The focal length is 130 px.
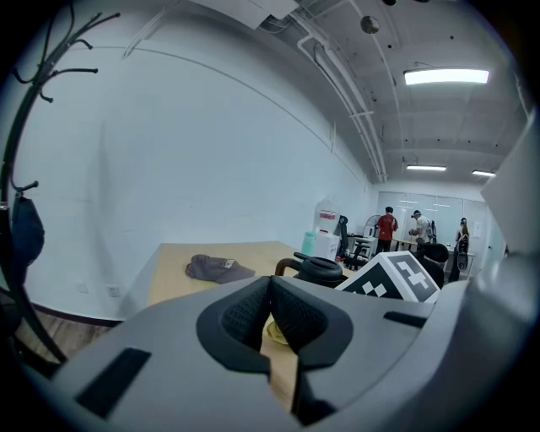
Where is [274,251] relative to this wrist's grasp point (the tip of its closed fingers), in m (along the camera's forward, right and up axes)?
(0.869, 0.030, -0.244)

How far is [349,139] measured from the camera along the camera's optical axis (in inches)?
88.74

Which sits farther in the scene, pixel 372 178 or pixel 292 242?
pixel 372 178

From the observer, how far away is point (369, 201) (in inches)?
147.35

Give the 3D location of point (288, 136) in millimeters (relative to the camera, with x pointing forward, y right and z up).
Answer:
(1256, 199, 841)

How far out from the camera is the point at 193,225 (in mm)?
846

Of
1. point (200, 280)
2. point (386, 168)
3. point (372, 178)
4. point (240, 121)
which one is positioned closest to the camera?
point (200, 280)

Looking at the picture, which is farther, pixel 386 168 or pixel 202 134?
pixel 386 168

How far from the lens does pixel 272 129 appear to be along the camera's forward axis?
3.709 ft

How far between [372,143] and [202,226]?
3.495 m

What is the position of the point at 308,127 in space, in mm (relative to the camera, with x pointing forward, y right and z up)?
(1439, 498, 1113)

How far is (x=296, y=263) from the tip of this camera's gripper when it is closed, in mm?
229

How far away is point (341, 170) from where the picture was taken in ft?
6.816

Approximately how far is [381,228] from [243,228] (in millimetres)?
4284

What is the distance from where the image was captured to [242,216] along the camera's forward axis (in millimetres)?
1074

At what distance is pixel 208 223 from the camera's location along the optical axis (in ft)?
2.987

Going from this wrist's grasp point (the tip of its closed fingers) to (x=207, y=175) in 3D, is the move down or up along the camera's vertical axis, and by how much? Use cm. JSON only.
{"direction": "up", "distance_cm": 32.9}

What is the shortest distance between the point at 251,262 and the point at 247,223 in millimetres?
447

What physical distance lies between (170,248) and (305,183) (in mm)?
1463

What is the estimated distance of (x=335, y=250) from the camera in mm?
1619

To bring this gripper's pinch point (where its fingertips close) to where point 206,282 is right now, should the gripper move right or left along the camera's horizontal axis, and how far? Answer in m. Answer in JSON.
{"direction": "left", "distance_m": 0.271}

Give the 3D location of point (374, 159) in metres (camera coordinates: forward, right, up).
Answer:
(2.489, 2.553, 1.346)

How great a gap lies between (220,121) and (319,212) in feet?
5.042

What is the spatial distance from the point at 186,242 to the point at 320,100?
8.373 feet

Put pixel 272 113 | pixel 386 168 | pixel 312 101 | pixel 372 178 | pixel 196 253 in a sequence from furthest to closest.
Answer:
pixel 372 178
pixel 386 168
pixel 312 101
pixel 272 113
pixel 196 253

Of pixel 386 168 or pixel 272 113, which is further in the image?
pixel 386 168

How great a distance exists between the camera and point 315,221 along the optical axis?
1729 mm
